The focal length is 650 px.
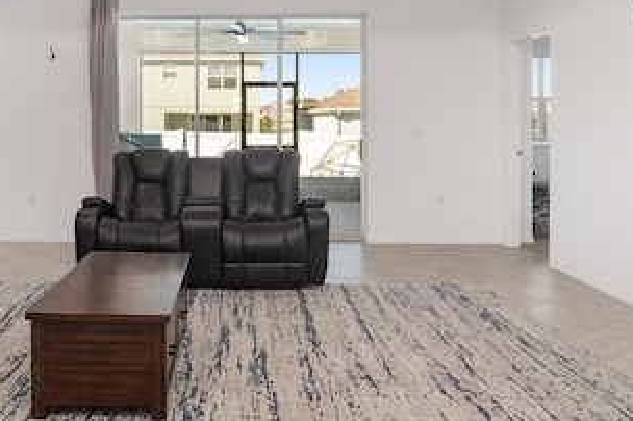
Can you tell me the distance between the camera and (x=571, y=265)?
5788 mm

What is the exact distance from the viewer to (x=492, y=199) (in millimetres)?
7062

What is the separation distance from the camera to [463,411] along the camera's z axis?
3075mm

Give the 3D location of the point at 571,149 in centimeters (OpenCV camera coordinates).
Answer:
(207, -54, 569)

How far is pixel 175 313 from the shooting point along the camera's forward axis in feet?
10.7

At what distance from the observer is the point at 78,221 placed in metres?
4.83

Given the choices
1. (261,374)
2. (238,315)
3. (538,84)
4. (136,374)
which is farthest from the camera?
(538,84)

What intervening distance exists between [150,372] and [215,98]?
14.7 feet

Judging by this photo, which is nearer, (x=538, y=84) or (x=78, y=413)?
(x=78, y=413)

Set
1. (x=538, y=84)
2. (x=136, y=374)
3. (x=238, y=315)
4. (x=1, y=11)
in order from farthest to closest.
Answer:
(x=538, y=84) > (x=1, y=11) > (x=238, y=315) > (x=136, y=374)

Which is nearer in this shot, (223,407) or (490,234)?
(223,407)

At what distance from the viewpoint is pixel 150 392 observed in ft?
9.17

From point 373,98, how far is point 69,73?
3.19 metres

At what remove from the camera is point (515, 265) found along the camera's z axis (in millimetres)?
6118

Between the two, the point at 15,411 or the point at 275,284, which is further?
the point at 275,284

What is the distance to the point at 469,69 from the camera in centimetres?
689

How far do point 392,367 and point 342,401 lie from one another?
52 centimetres

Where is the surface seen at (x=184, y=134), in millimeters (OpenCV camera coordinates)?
(-1440, -824, 6838)

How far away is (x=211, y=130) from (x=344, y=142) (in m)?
1.48

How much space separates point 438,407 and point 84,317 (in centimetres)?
159

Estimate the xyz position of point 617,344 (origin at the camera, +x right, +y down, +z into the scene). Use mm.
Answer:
(1670, 726, 4104)

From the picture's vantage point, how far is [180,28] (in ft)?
21.7

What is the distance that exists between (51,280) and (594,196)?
14.1 feet
